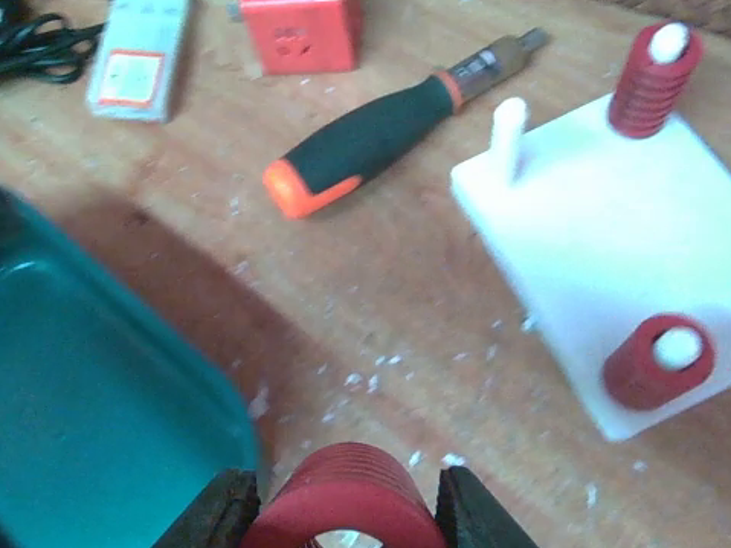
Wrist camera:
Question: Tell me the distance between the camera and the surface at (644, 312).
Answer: approximately 28.2 centimeters

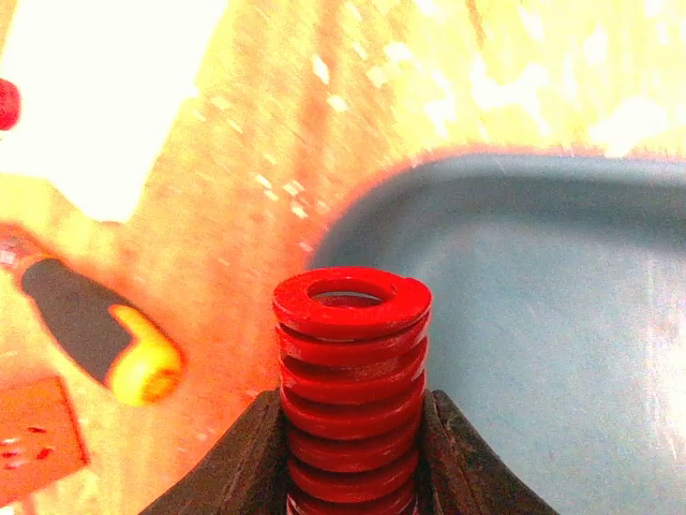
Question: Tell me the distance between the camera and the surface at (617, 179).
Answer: approximately 13.8 centimeters

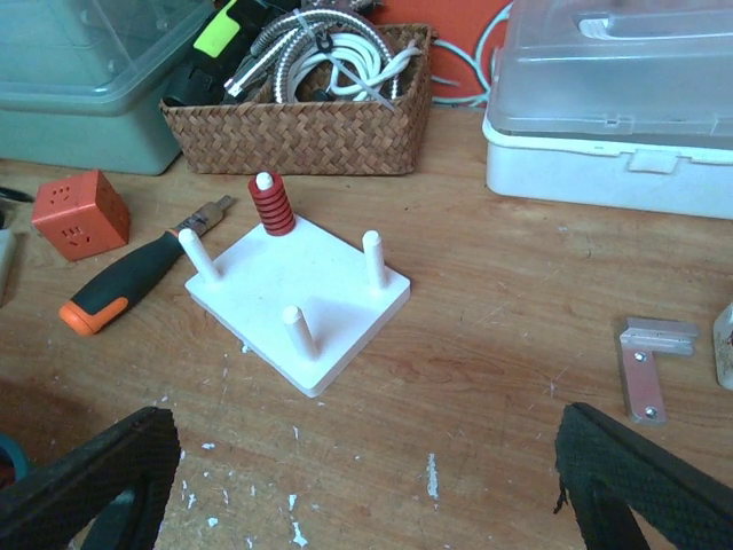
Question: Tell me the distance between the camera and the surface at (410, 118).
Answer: approximately 41.2 centimeters

